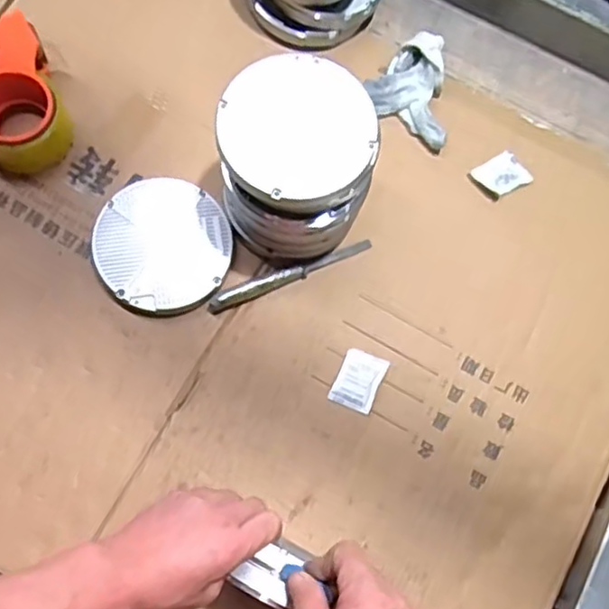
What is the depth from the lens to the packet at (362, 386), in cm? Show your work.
Opposite edges: (370, 354), (346, 408)
True size across the view: about 5.9 cm
Size in the image = sqrt((370 - 346)^2 + (408 - 354)^2) = 59 px
Focal length: about 660 px
Distance = focal length * true size / size in the image = 660 * 5.9 / 59 = 66.0 cm
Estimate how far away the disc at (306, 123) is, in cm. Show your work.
Opposite edges: (215, 133), (379, 133)
True size across the view: about 14.5 cm
Size in the image = 379 - 215 = 164 px
Distance = focal length * true size / size in the image = 660 * 14.5 / 164 = 58.4 cm
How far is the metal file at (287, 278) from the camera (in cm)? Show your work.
Opposite edges: (207, 307), (369, 240)
True size across the view: about 18.1 cm
Size in the image = sqrt((369 - 207)^2 + (307 - 240)^2) = 175 px
Distance = focal length * true size / size in the image = 660 * 18.1 / 175 = 68.3 cm
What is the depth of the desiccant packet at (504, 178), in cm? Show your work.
Opposite edges: (480, 188), (522, 164)
True size across the view: about 5.2 cm
Size in the image = sqrt((522 - 480)^2 + (188 - 164)^2) = 48 px
Distance = focal length * true size / size in the image = 660 * 5.2 / 48 = 71.5 cm
